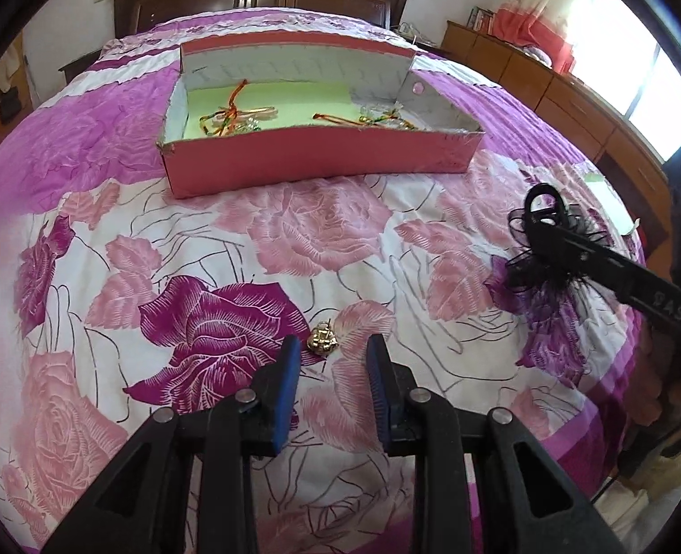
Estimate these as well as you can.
* **the point at [282, 243] distance from lens:** 0.154 metres
* **distance camera to the point at [342, 424]:** 0.106 metres
* **depth of the point at [270, 124]:** 0.227 metres
* **true distance the point at [285, 390] to the point at [270, 124]:** 0.238 metres
